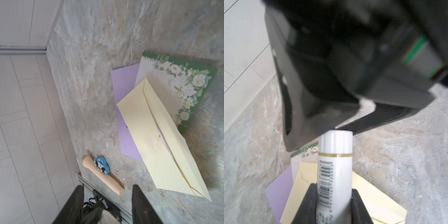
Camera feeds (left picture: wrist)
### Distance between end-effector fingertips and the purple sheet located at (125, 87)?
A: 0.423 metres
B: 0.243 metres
B

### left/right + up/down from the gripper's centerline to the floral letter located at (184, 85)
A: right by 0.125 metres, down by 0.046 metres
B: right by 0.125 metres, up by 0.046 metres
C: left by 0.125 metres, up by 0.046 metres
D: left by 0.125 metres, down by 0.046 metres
B

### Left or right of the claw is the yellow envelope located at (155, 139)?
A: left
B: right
B

